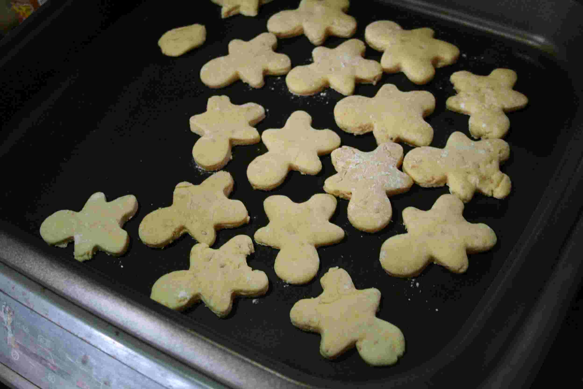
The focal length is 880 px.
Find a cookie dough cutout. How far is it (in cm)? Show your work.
Location: (435, 239)
Edge pixels: (380, 256), (487, 225)
Size in the image = sqrt((487 - 380)^2 + (256 - 225)^2) = 111 px
Actual size ≈ 7.4 cm
Depth = focal length * actual size / size in the image = 880 * 7.4 / 111 = 58.7 cm
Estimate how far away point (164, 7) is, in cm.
74.9
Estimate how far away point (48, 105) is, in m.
0.669
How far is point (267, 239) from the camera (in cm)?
58.7
